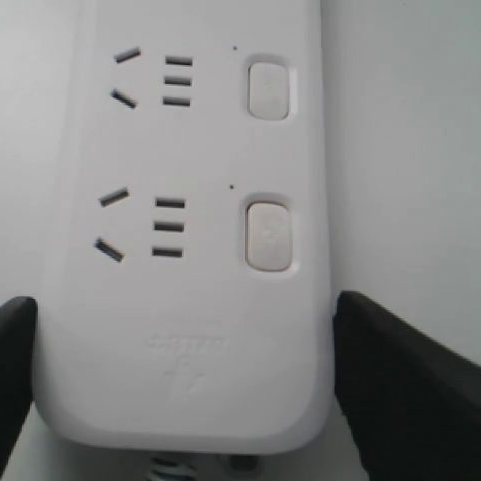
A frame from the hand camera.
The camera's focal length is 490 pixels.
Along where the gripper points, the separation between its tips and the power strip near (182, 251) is 0.2 inches.
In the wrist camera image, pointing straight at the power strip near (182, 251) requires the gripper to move up.
